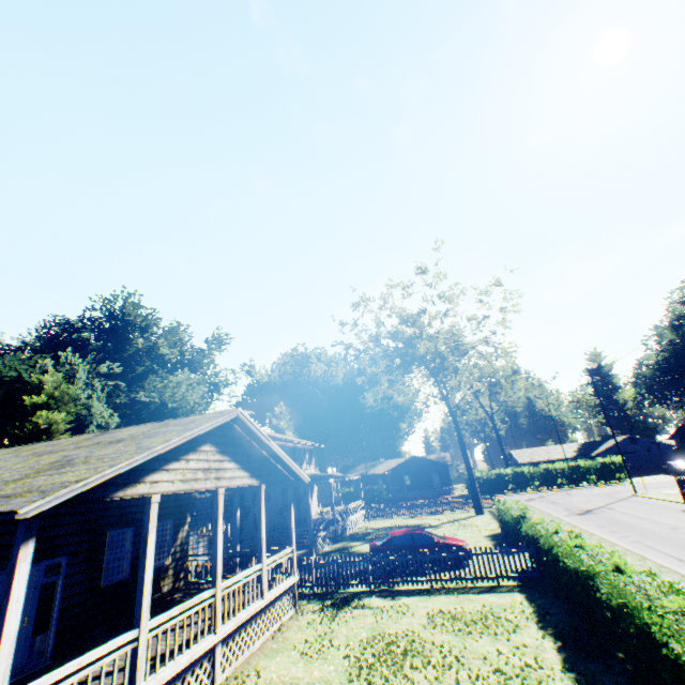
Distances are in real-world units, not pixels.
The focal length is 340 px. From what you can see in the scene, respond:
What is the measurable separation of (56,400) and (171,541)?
22.2 metres

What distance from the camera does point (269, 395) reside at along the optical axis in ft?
259

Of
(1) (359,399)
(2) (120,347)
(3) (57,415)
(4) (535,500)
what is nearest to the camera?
(3) (57,415)

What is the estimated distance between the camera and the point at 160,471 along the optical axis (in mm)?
7949

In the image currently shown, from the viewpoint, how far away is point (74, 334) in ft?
138

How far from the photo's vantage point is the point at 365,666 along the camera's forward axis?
8531 millimetres

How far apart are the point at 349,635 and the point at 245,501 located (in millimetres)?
15546

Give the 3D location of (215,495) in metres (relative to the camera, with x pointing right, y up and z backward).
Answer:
(-3.65, -4.39, -9.86)

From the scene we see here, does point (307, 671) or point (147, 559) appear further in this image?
point (307, 671)

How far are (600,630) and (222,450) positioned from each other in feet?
35.2

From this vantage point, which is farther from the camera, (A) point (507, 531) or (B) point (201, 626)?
(A) point (507, 531)

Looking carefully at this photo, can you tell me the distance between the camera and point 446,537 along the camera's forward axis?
55.4 feet

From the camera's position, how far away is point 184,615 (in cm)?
789

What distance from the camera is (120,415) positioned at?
4269cm

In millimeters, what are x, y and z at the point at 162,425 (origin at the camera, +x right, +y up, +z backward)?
(-5405, -2486, -10266)

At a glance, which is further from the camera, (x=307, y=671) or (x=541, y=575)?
(x=541, y=575)

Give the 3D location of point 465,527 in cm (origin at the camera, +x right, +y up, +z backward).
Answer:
(914, -1377, -2555)

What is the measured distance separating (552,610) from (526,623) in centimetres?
129

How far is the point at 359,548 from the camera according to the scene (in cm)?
2219

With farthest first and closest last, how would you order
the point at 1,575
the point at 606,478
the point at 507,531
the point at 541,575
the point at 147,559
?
the point at 606,478 > the point at 507,531 > the point at 541,575 > the point at 1,575 > the point at 147,559

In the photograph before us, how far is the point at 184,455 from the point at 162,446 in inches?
62.3

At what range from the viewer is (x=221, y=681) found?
857cm

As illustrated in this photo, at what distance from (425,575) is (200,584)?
9102 millimetres
